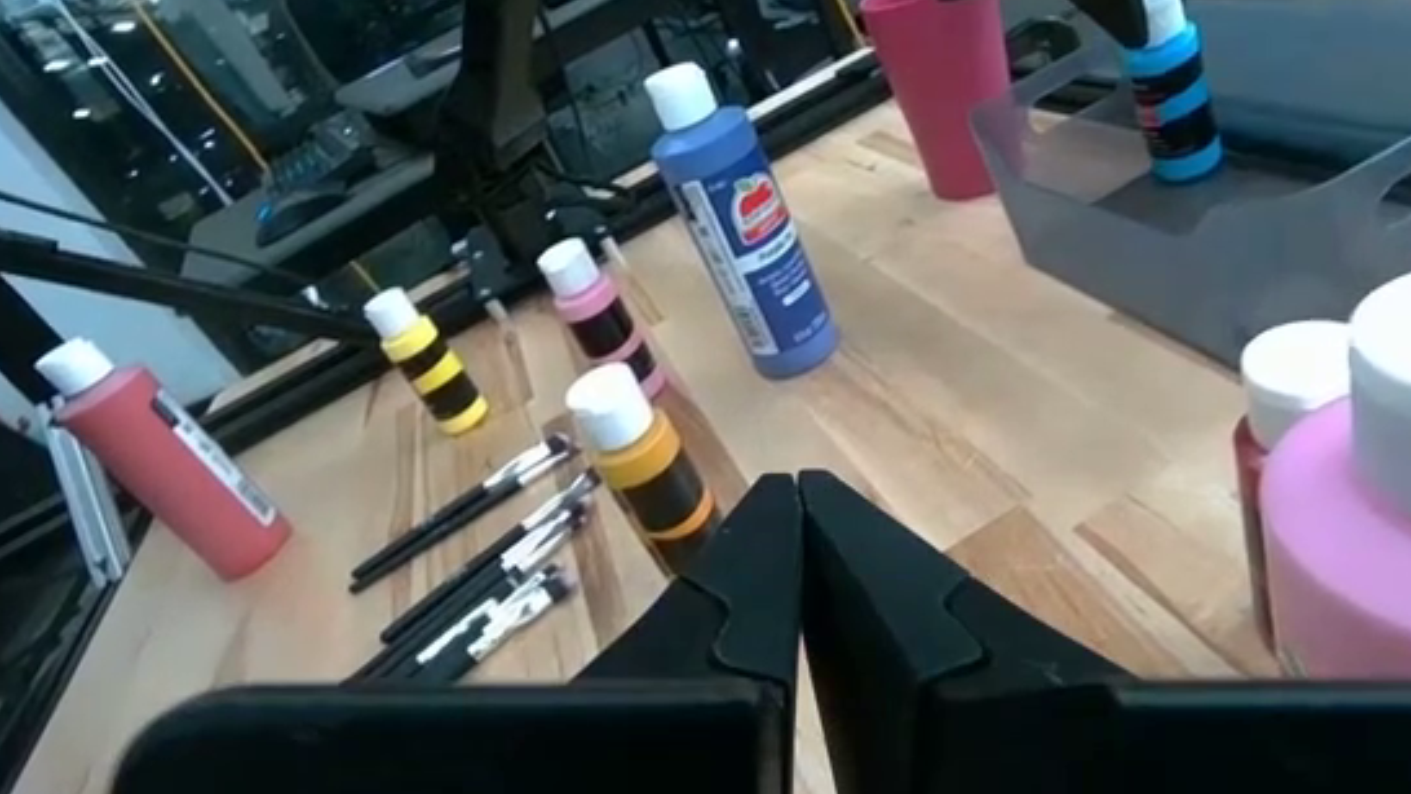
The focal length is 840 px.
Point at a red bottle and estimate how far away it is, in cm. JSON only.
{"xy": [122, 417], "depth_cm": 45.7}
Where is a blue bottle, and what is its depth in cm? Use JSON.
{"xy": [706, 151], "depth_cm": 38.4}
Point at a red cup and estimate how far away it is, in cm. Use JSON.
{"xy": [936, 37], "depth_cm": 47.3}
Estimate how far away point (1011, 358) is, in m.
0.389
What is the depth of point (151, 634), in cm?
50.4
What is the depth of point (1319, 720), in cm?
3.5
